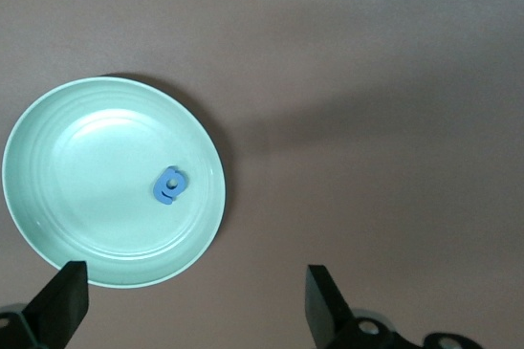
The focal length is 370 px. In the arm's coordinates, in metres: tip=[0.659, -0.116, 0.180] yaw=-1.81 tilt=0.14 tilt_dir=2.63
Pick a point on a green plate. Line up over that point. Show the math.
Green plate: pixel (89, 150)
Going straight down, the gripper lands at: (216, 173)
Gap right in the image ≈ -0.118 m
Gap up in the image ≈ 0.016 m
Image right, in the arm's axes = (cos(yaw), sin(yaw)) = (cos(-1.81), sin(-1.81)) = (-0.237, -0.972)
Image up, in the arm's axes = (-sin(yaw), cos(yaw)) = (0.972, -0.237)
Move = gap right * image right + gap up * image up = -0.118 * (-0.237, -0.972) + 0.016 * (0.972, -0.237) = (0.044, 0.111) m
Goal = tip + move = (0.659, -0.116) + (0.044, 0.111) = (0.703, -0.005) m
Distance to move = sqrt(0.044^2 + 0.111^2) = 0.119 m
Lined up to begin with (within 0.02 m)? 0.119 >= 0.02, so no
